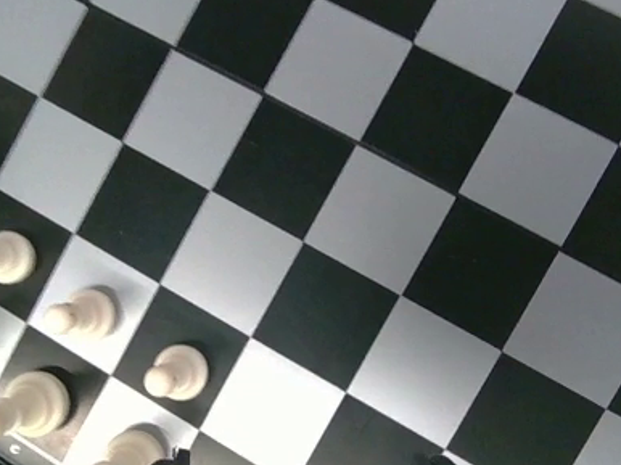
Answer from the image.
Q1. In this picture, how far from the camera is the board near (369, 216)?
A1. around 181mm

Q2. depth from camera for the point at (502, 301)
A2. around 175mm

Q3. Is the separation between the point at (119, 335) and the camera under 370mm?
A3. yes

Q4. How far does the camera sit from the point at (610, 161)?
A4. around 176mm

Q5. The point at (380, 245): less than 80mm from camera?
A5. no

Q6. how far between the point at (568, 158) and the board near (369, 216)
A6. around 57mm

